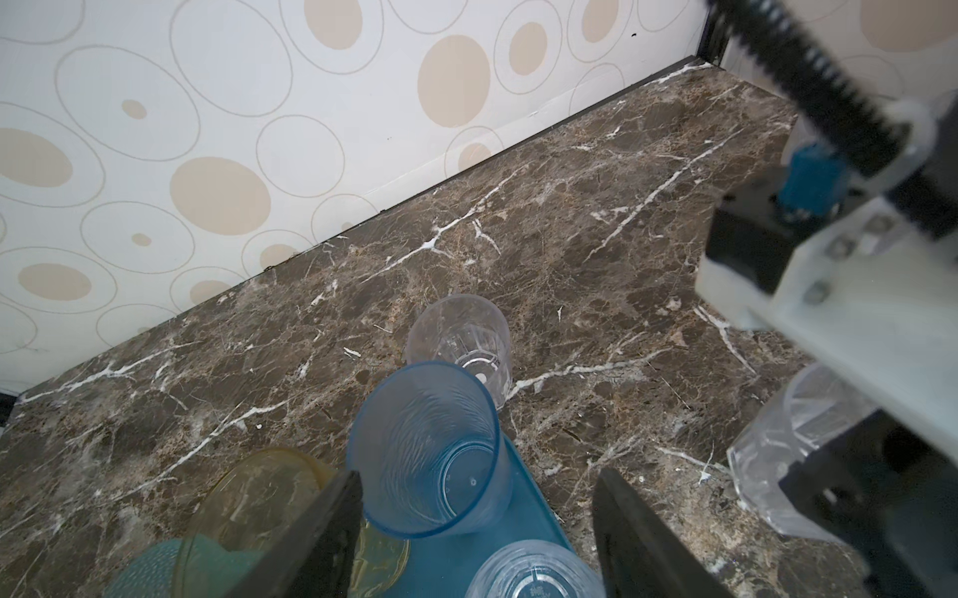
The side-to-side move that centers the gripper on the teal-blue tray at (x=447, y=559) is 2.0 centimetres left.
The lateral and vertical move bringing the gripper in line with the blue tumbler at (x=444, y=501) is 2.4 centimetres left and 18.2 centimetres down.
The z-distance from the camera to the teal-blue tray at (x=447, y=559) is 26.3 centimetres.
